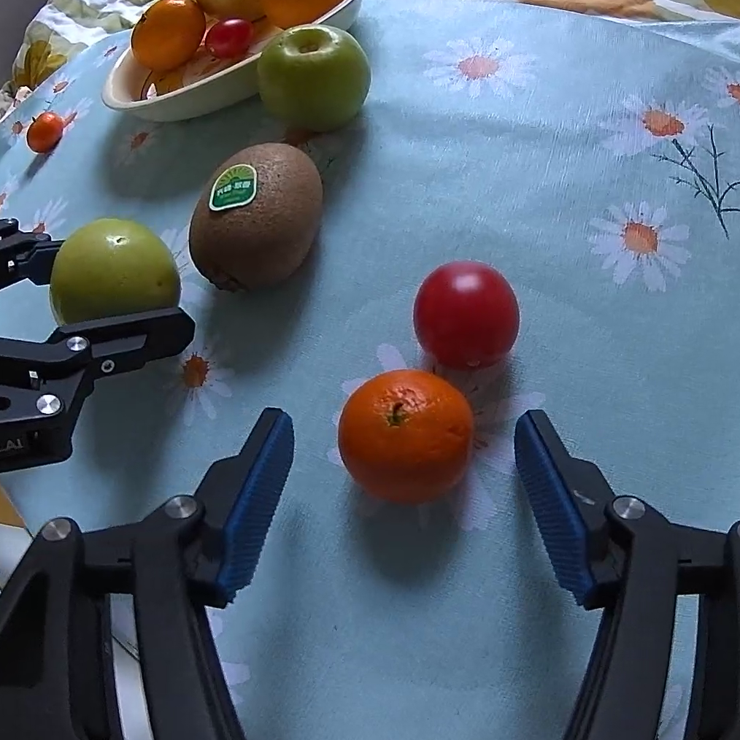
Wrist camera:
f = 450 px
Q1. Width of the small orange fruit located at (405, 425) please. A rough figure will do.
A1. Roughly 3 cm.

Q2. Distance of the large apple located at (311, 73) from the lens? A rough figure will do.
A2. Roughly 16 cm.

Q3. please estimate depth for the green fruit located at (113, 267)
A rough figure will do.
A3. Roughly 13 cm.

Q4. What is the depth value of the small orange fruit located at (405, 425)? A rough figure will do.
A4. Roughly 10 cm.

